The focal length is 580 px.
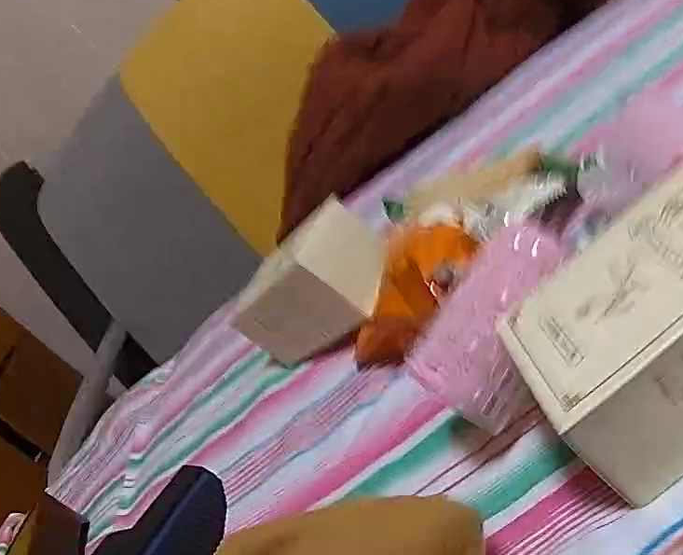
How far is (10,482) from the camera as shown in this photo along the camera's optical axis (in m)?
1.176

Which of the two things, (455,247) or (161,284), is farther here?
(161,284)

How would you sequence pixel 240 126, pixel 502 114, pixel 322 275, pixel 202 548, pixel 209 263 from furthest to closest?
pixel 209 263, pixel 240 126, pixel 502 114, pixel 322 275, pixel 202 548

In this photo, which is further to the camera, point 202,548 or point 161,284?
point 161,284

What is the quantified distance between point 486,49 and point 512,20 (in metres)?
0.037

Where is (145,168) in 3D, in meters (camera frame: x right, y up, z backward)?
(-0.383, 0.207, -1.050)

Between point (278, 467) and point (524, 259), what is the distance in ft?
0.598

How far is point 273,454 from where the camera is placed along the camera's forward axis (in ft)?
0.984

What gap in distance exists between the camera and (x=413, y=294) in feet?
0.741

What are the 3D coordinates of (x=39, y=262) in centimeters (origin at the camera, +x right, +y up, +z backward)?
(-74.2, 4.1, -126.0)

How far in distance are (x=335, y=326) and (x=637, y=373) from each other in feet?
0.703

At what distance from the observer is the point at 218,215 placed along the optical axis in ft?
3.453

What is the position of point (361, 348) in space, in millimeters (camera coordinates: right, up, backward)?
(10, -34, -275)

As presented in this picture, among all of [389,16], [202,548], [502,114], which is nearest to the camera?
[202,548]

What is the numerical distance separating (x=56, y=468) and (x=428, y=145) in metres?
0.793

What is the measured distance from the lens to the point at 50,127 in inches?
49.73

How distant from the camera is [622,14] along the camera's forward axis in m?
0.358

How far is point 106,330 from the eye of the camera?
50.49 inches

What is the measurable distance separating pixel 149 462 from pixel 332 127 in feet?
1.007

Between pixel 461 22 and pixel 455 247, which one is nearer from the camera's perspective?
pixel 455 247

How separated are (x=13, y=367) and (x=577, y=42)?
1.573m

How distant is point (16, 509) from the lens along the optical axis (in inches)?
44.85

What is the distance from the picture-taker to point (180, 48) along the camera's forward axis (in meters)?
0.968
